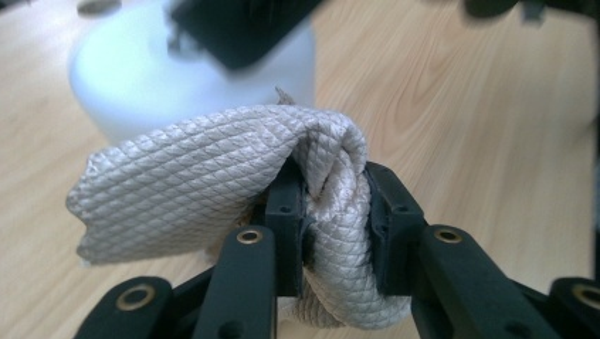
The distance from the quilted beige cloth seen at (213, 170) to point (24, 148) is 0.248 m.
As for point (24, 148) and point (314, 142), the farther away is point (24, 148).
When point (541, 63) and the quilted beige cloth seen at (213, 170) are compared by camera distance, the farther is point (541, 63).
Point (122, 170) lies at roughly 0.074 m from the camera.
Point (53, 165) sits 0.225 m from the camera.
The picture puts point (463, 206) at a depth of 0.202 m.
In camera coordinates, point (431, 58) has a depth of 0.299 m.
